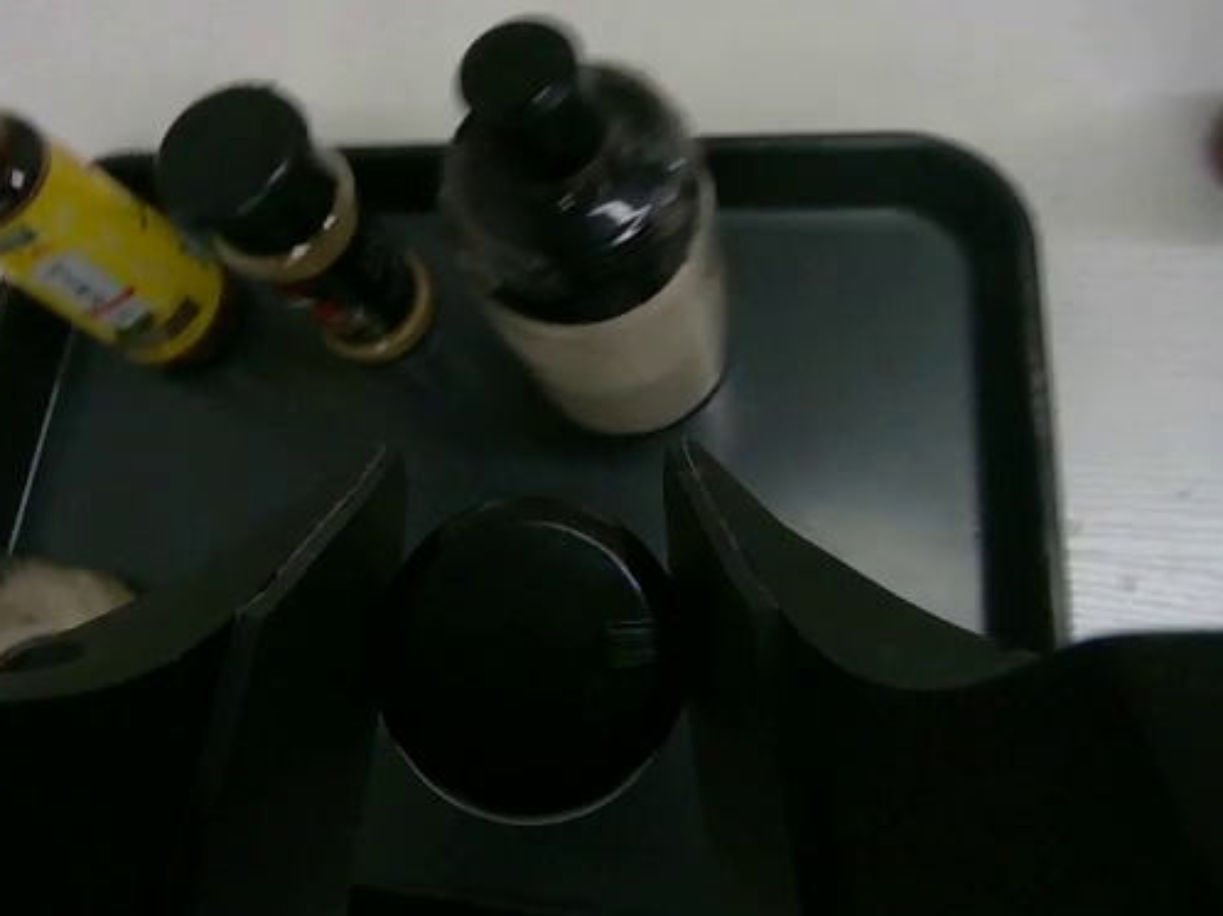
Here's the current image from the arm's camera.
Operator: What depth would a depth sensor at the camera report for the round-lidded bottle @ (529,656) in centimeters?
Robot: about 11.2 cm
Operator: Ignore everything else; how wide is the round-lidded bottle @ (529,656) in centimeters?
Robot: about 3.5 cm
